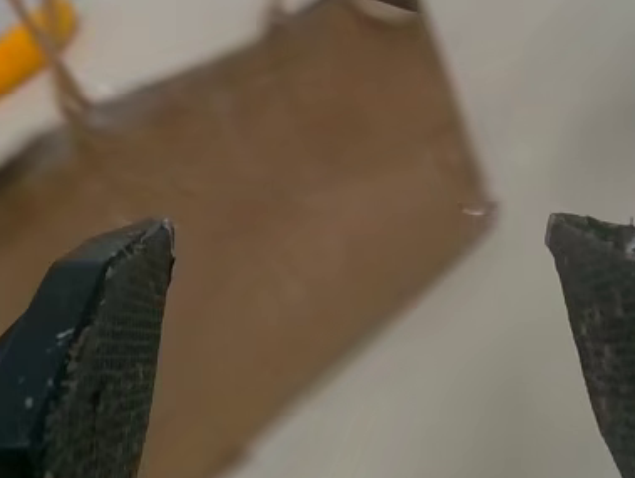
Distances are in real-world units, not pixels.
From pixel (42, 364) to pixel (401, 121) it is 0.214 m.
The depth of pixel (305, 416) is 0.271 m.
When pixel (126, 453) and pixel (401, 121) are compared by camera distance, the farther is pixel (401, 121).
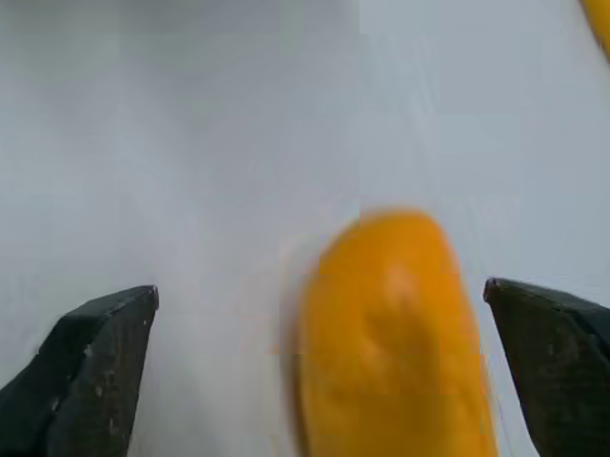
From pixel (287, 433) to pixel (247, 209) it is 0.068 m.
The depth of pixel (470, 413) is 0.117 m.
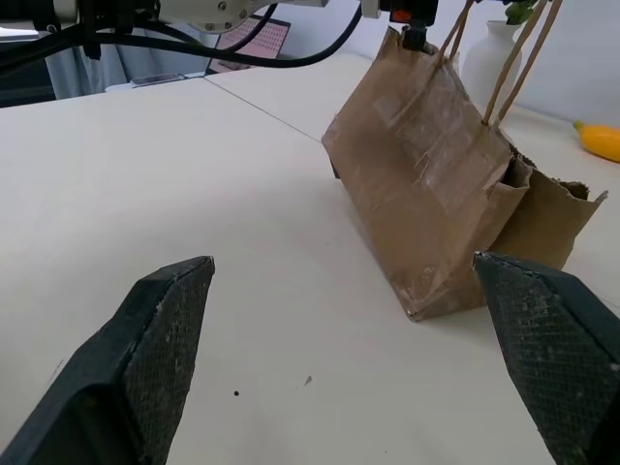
From pixel (434, 127) to pixel (190, 352) it is 0.239 m.
The depth of pixel (190, 352) is 0.085 m.
